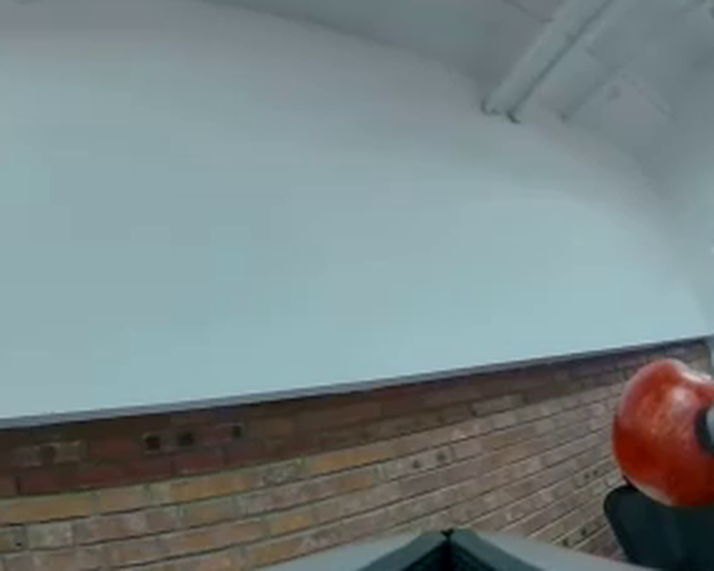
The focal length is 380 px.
the surface at <710, 534> distance from viewpoint (cm): 62
the surface at <547, 399> distance from viewpoint (cm): 123
the surface at <286, 184> distance from viewpoint (cm): 111
